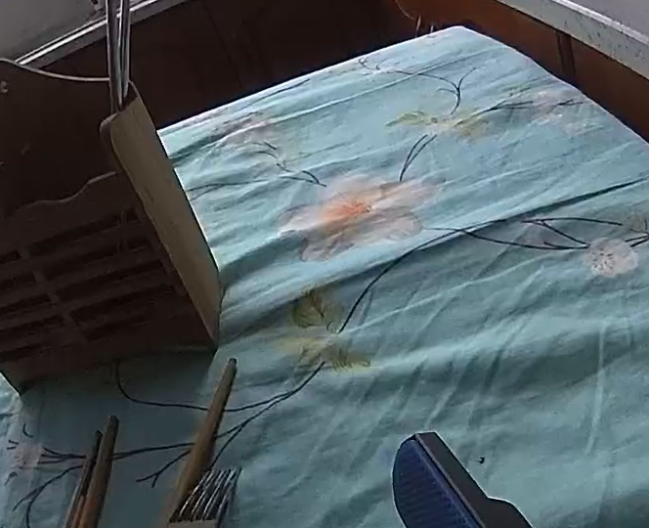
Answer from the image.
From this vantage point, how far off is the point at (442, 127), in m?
0.419
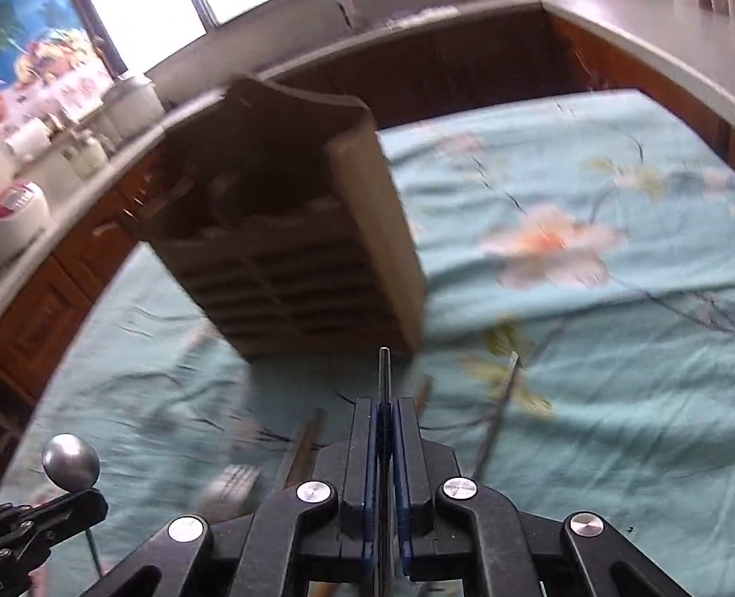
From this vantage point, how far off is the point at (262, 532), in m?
0.066
